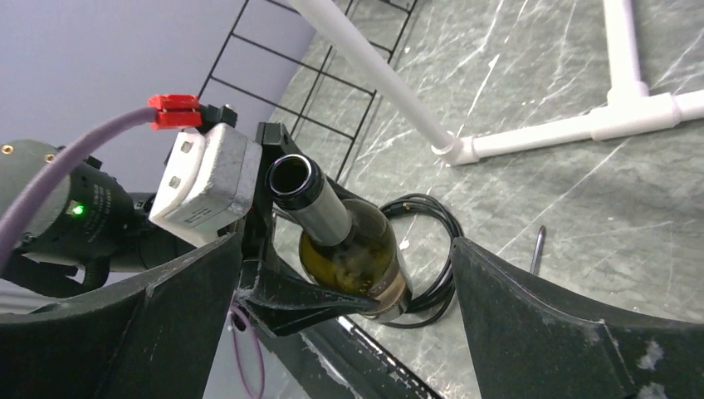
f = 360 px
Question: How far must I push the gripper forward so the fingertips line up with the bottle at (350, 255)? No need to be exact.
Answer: 0.05 m.

